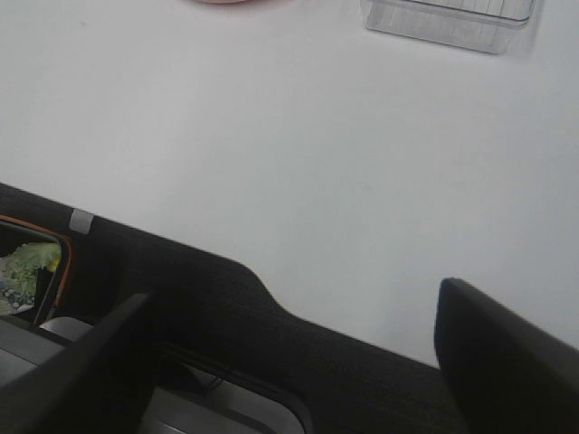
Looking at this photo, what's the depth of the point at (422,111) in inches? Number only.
14.8
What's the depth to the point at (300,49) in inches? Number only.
16.2
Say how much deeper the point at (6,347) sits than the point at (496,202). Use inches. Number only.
8.4
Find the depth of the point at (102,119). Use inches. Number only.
16.5
